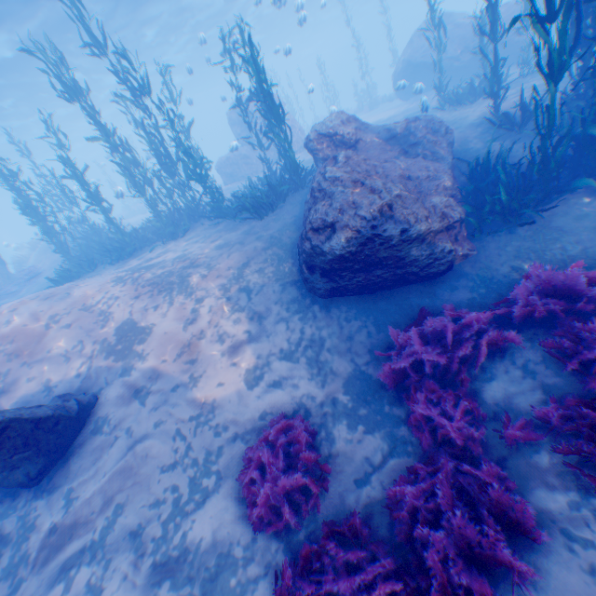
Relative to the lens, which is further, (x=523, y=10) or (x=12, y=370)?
(x=523, y=10)

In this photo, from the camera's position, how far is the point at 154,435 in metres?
5.32

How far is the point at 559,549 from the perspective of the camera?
2973mm

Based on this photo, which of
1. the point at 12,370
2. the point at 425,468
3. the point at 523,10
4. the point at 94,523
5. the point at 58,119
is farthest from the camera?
the point at 58,119

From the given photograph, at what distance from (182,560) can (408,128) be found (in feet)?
34.8

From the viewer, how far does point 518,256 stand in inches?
221

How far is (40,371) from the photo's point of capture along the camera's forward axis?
6.77 metres

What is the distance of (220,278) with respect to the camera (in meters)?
7.68

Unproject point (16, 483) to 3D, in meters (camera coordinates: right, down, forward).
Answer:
(-4.77, 3.15, 5.05)

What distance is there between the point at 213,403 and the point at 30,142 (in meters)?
52.3

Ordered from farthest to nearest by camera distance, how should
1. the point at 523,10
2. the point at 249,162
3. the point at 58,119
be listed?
1. the point at 58,119
2. the point at 249,162
3. the point at 523,10

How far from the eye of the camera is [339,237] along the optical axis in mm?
5676

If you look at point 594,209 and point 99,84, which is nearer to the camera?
point 594,209

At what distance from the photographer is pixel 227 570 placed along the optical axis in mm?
3857

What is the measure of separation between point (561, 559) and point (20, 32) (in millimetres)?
31431

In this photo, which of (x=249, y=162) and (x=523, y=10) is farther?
(x=249, y=162)

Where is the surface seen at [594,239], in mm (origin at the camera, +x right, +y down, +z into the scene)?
(5144, -1009, 5168)

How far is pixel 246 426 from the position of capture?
5.25 m

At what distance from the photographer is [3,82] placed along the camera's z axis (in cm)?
2283

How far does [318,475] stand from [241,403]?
1.81m

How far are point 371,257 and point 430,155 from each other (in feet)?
13.5

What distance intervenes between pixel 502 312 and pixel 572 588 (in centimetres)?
315

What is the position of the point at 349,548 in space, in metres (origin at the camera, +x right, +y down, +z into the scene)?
(0.66, 3.21, 3.83)
